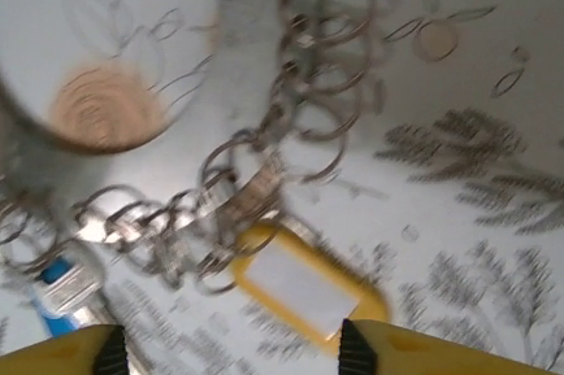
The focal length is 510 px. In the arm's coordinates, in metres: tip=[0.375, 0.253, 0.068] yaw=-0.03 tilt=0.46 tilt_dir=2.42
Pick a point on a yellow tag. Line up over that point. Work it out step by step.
Yellow tag: pixel (303, 286)
Going straight down, the gripper lands at: (297, 255)
Gap right in the image ≈ 0.001 m
Gap up in the image ≈ -0.009 m
Image right, in the arm's axes = (cos(yaw), sin(yaw)) = (cos(-0.03), sin(-0.03)) = (1.000, -0.030)
Image up, in the arm's axes = (-sin(yaw), cos(yaw)) = (0.030, 1.000)
Move = gap right * image right + gap up * image up = 0.001 * (1.000, -0.030) + (-0.009) * (0.030, 1.000) = (0.001, -0.009) m
New position = tip + move = (0.375, 0.253) + (0.001, -0.009) = (0.376, 0.244) m
Distance to move = sqrt(0.001^2 + (-0.009)^2) = 0.009 m
Already lined up (within 0.02 m)? 0.009 < 0.02, so yes
